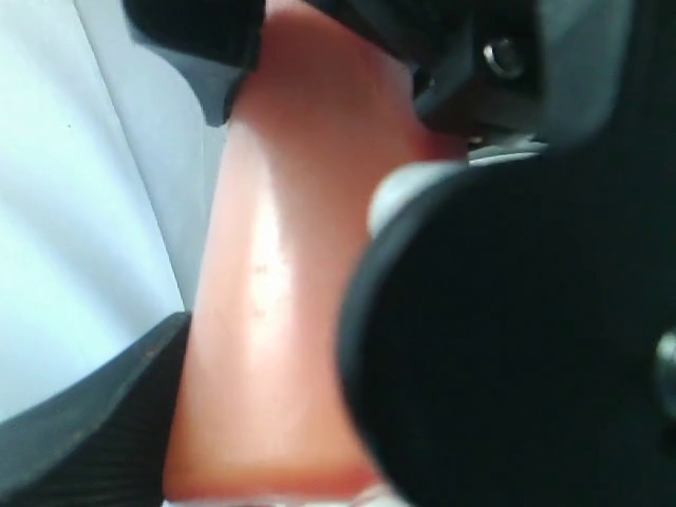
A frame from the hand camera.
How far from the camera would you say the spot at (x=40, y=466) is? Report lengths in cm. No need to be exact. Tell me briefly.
The estimated depth of the spot at (x=40, y=466) from the camera is 6 cm.
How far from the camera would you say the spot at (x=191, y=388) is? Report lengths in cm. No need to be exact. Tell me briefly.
The estimated depth of the spot at (x=191, y=388) from the camera is 9 cm.
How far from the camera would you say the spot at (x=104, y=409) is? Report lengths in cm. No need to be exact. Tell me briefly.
The estimated depth of the spot at (x=104, y=409) from the camera is 8 cm.
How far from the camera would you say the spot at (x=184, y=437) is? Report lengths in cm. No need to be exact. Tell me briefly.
The estimated depth of the spot at (x=184, y=437) from the camera is 9 cm.
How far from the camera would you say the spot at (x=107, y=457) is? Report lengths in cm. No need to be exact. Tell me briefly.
The estimated depth of the spot at (x=107, y=457) from the camera is 8 cm.
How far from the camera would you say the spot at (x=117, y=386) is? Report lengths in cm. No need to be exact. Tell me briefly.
The estimated depth of the spot at (x=117, y=386) from the camera is 8 cm.
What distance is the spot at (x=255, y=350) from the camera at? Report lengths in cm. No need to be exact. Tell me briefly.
The distance between the lens and the spot at (x=255, y=350) is 9 cm.
